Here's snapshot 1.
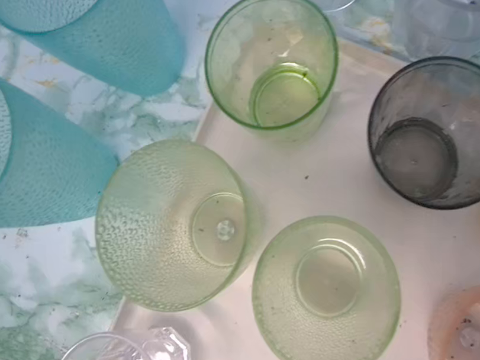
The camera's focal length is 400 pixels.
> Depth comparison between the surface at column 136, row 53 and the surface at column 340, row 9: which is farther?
the surface at column 340, row 9
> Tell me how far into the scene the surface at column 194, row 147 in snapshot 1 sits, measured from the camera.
19.9 cm
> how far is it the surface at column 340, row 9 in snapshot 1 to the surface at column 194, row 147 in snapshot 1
17.5 cm
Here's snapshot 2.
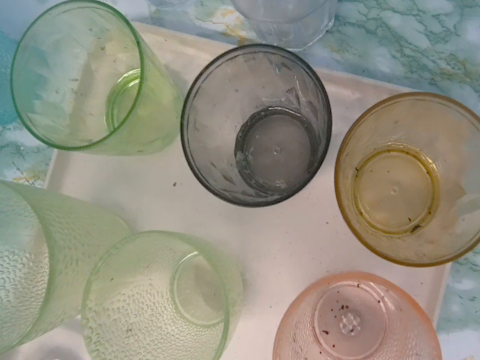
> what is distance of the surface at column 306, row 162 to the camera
25.6 cm
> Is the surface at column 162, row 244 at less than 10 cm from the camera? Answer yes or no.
no
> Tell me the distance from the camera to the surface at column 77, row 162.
30.0 cm
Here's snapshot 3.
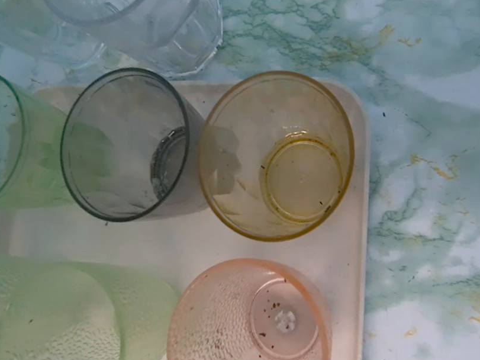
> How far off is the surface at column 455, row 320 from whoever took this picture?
21.4 cm
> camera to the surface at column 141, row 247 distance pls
28.6 cm
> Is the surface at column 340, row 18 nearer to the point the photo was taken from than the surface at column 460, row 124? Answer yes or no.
no
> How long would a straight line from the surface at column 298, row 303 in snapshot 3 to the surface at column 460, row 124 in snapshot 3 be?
14.1 cm
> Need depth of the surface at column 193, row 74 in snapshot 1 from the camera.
31.9 cm
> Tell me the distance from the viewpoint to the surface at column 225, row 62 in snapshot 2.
20.0 cm
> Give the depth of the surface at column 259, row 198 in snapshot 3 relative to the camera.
24.9 cm
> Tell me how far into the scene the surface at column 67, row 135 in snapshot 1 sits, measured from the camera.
25.6 cm
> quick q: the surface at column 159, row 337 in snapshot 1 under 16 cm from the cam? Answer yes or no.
no
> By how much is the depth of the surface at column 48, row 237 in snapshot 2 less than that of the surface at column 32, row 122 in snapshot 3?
4.8 cm
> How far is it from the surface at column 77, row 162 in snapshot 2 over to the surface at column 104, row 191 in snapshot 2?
2.9 cm
